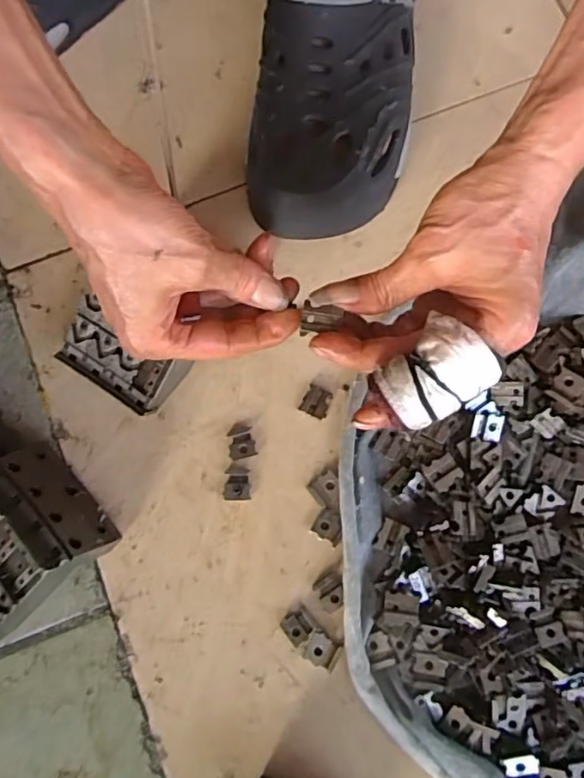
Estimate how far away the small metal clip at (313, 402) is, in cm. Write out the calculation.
Edge pixels: (324, 388), (310, 416)
Real span ≈ 2.3 cm
Apparent span = √((324 - 310)² + (416 - 388)²) = 31 px
Focal length ≈ 580 px
Depth = focal length · real span / apparent span = 580 · 2.3 / 31 = 43.0 cm
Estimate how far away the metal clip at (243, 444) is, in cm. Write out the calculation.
Edge pixels: (240, 422), (240, 460)
Real span ≈ 2.7 cm
Apparent span = 460 - 422 = 38 px
Depth = focal length · real span / apparent span = 580 · 2.7 / 38 = 41.2 cm
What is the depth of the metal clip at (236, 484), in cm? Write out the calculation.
Edge pixels: (236, 462), (236, 501)
Real span ≈ 2.7 cm
Apparent span = 501 - 462 = 39 px
Depth = focal length · real span / apparent span = 580 · 2.7 / 39 = 40.2 cm
